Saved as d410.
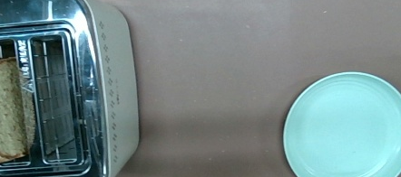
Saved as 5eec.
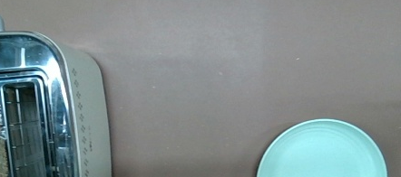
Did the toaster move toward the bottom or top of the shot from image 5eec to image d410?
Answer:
top
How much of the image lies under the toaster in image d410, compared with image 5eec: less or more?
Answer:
more
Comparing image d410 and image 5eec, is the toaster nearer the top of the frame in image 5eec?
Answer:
no
